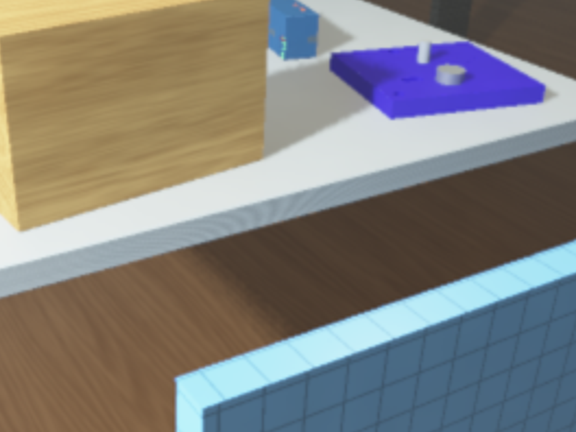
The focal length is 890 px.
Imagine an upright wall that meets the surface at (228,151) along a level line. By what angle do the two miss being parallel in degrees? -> 0
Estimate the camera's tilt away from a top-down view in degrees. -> 62
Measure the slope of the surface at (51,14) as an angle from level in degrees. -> 1
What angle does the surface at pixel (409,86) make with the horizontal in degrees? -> 0
